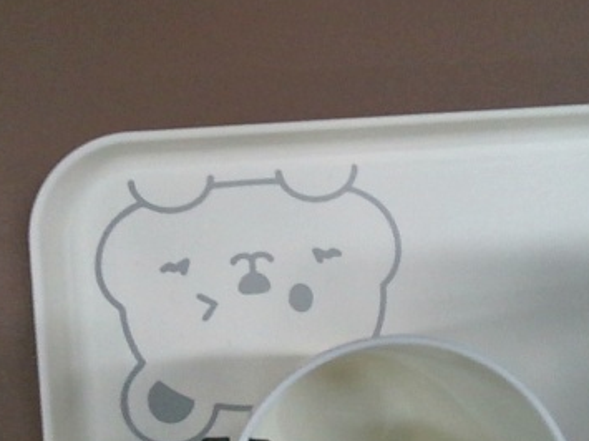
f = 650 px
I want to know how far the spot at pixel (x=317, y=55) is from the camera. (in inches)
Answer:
9.1 inches
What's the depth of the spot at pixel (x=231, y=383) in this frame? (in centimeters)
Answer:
21.1 centimeters
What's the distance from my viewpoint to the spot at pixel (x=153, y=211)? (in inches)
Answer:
8.5 inches
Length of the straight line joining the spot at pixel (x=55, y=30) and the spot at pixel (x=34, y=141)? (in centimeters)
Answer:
4.0 centimeters
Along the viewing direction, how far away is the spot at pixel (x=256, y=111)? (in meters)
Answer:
0.227 meters
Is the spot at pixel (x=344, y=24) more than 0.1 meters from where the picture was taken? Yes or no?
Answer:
Yes
